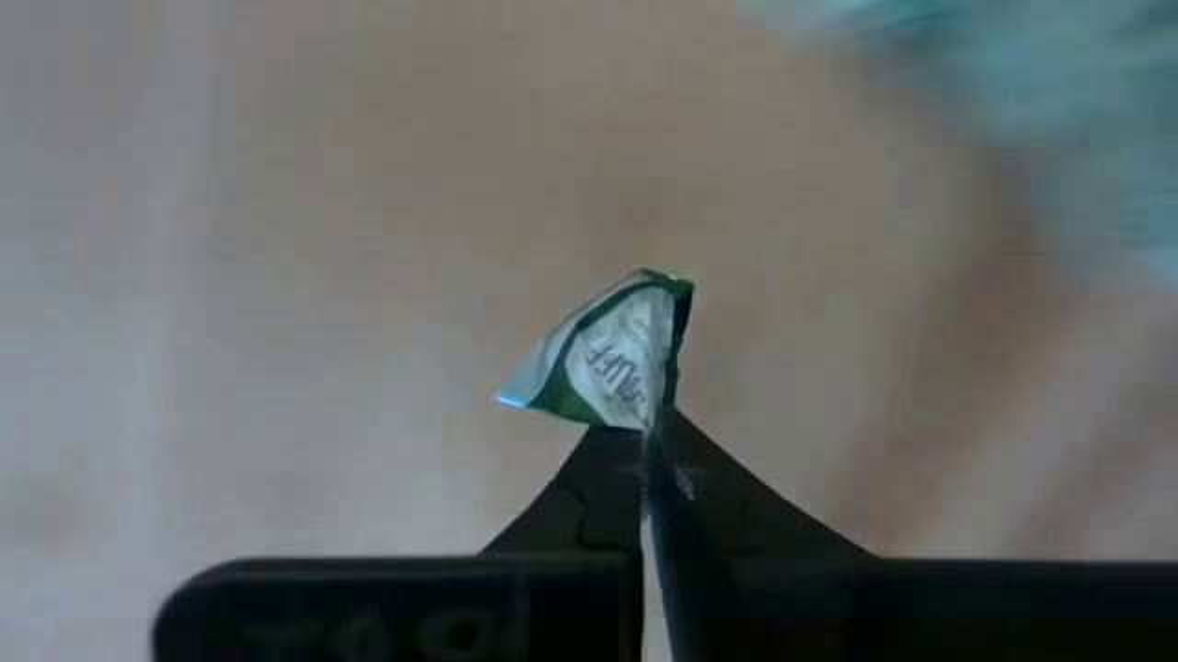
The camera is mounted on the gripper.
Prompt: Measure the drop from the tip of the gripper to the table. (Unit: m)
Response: 0.016 m

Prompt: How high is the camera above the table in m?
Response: 0.106 m

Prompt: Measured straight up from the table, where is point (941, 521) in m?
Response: 0.000 m

